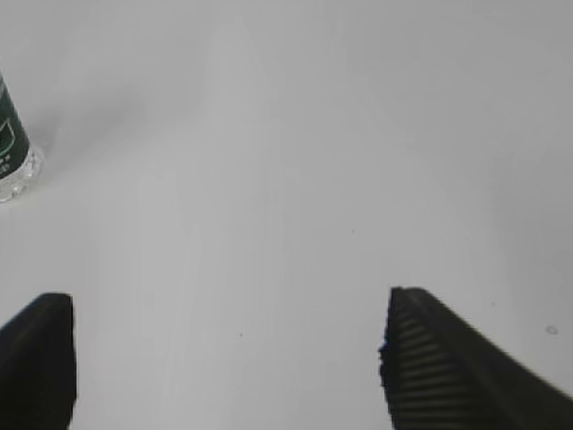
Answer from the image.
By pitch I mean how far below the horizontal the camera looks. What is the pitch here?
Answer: roughly 54°
